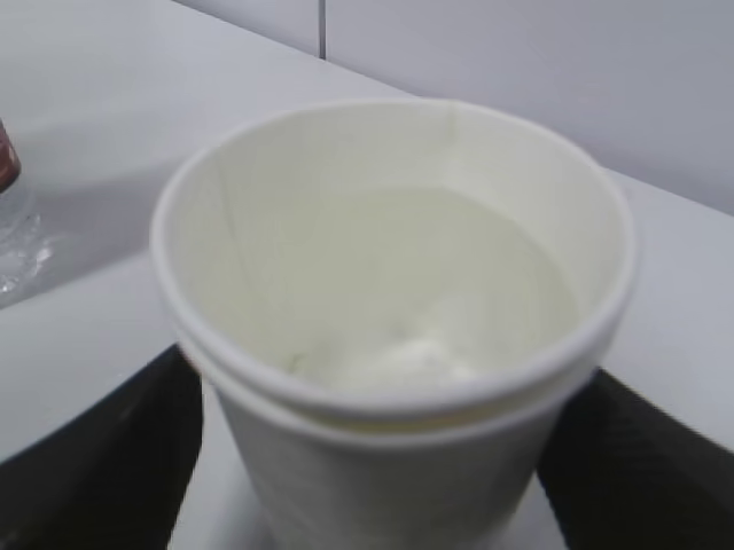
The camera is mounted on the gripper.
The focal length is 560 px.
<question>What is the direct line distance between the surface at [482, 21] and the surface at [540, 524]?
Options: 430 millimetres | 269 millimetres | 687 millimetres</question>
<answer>269 millimetres</answer>
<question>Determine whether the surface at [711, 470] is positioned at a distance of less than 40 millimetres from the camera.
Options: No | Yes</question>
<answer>No</answer>
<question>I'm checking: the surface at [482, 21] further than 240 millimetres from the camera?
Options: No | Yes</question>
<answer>Yes</answer>
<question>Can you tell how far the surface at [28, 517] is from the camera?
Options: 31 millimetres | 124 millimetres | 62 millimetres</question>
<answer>62 millimetres</answer>
